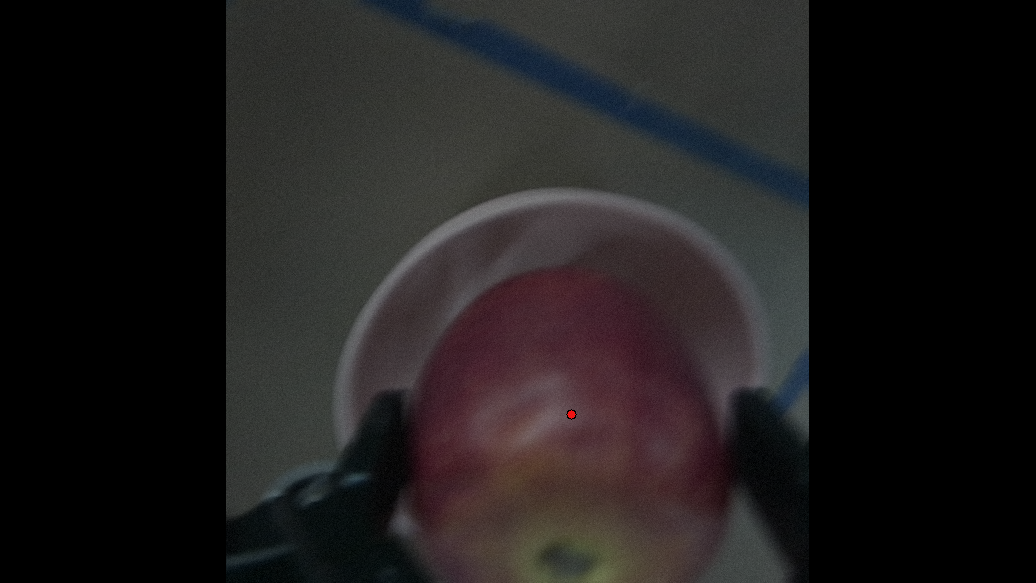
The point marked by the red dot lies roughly 1.5 inches from the fingertips.
